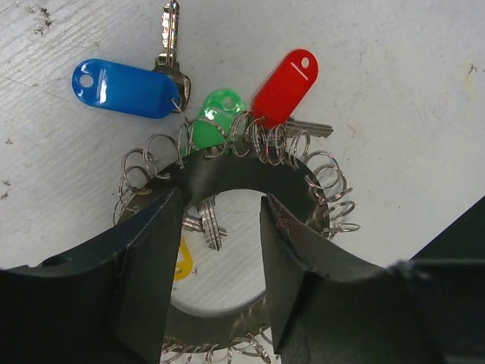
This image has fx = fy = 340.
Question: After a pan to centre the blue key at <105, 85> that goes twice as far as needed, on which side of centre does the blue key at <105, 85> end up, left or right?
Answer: right

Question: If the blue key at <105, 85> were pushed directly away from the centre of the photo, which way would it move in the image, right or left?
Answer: left

